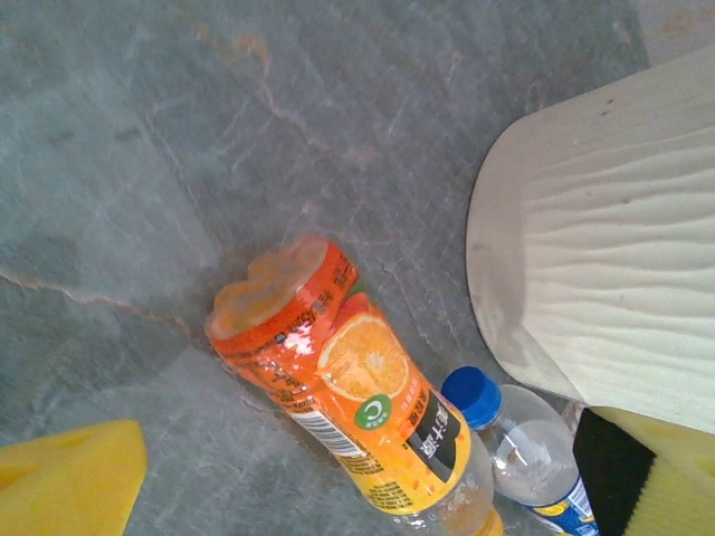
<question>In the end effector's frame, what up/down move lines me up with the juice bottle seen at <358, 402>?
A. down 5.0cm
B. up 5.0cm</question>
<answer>A.</answer>
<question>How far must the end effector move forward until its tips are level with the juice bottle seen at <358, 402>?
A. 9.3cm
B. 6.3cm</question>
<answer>B.</answer>
